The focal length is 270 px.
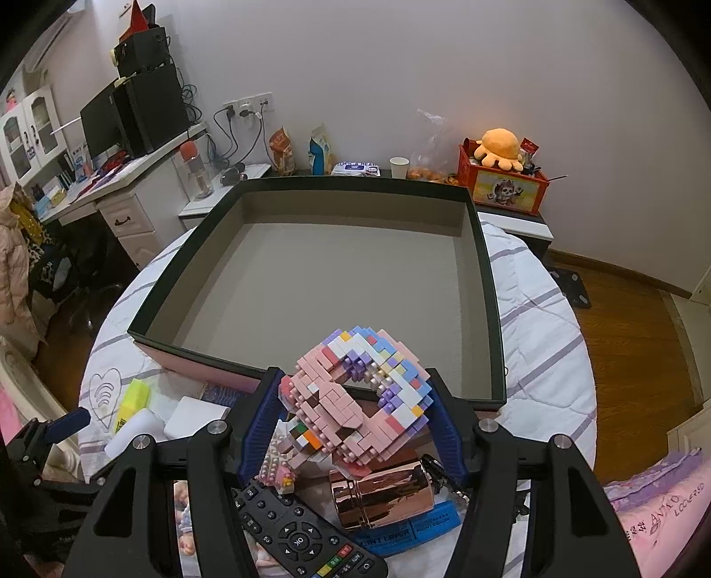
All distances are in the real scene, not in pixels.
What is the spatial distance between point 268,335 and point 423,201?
0.699ft

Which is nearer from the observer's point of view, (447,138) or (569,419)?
(569,419)

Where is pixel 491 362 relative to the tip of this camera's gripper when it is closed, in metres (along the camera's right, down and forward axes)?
(0.088, 0.000, 0.026)

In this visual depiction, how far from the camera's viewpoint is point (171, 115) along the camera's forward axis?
29.91 inches

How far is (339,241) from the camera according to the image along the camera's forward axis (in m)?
0.30

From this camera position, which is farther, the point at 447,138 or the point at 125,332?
the point at 447,138

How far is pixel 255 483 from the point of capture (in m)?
0.14

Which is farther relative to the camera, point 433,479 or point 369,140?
point 369,140

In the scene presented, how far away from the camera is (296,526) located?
4.74 inches

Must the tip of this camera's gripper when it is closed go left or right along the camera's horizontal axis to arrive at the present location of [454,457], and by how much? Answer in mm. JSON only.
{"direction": "right", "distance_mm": 30}

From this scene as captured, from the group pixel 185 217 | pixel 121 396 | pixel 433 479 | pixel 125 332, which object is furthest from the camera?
pixel 185 217

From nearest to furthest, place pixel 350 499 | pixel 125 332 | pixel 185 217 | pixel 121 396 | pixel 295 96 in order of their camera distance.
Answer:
pixel 350 499
pixel 121 396
pixel 125 332
pixel 295 96
pixel 185 217

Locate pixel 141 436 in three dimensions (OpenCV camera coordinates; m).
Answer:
(-0.066, 0.042, 0.061)

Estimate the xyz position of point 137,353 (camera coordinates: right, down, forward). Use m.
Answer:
(-0.223, 0.051, 0.222)

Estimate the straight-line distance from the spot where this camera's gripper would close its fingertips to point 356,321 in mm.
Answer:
104

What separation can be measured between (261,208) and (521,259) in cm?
32.3

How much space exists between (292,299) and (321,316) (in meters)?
0.04

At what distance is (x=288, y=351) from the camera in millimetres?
217

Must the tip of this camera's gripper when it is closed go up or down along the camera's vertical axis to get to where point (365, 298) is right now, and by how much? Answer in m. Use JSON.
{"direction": "up", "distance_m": 0.042}

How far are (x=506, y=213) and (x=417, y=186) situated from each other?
30.82 inches

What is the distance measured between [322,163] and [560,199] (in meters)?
1.10

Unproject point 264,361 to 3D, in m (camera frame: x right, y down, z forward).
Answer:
(-0.070, 0.046, 0.212)

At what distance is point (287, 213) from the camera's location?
0.32 meters

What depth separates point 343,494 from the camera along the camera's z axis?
119mm

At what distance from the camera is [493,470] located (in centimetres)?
5.5

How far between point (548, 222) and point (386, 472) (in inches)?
56.46

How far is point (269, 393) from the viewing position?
95 millimetres
